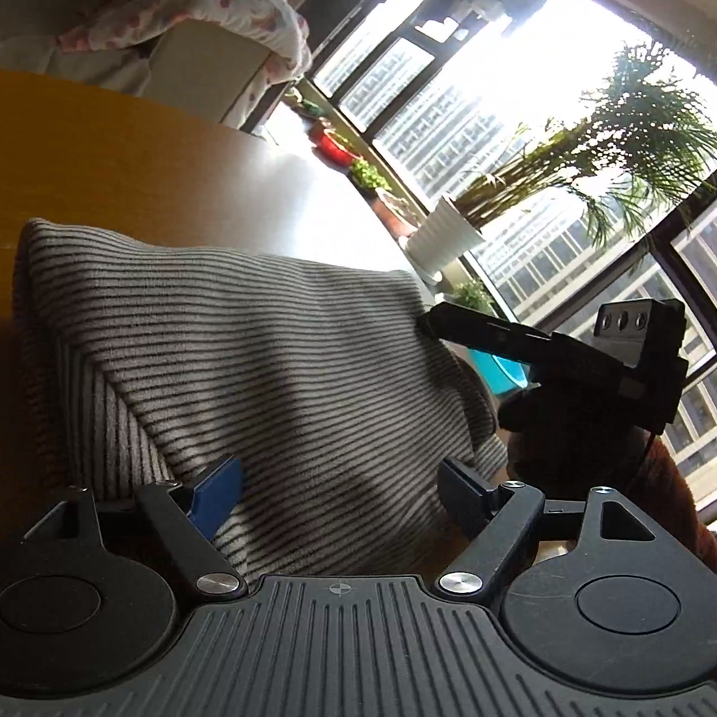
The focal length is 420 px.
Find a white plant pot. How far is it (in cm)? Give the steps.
Position in the image: (445, 235)
Endpoints: (423, 221), (456, 257)
Apparent span = √((456 − 423)² + (257 − 221)²) = 49 px
Actual span ≈ 25.6 cm
Distance from the camera = focal length × actual span ÷ apparent span = 420 × 25.6 ÷ 49 = 219.4 cm
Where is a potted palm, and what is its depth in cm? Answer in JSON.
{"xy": [647, 135], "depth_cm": 134.9}
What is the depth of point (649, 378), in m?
0.213
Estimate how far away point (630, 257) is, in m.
1.685
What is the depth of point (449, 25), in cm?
213.9
